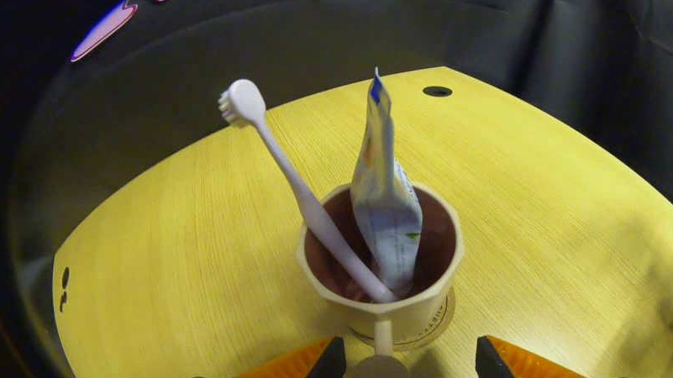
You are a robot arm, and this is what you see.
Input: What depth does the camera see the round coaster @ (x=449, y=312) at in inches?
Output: Approximately 6.6 in.
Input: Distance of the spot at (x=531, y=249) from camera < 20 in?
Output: yep
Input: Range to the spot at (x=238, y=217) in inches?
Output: Looks like 11.1 in.
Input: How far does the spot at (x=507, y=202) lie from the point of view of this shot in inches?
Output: It's about 9.1 in away.
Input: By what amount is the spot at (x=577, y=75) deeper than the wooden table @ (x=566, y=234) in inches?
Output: Roughly 7.8 in.
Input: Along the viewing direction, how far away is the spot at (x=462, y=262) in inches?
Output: Estimated at 7.7 in.
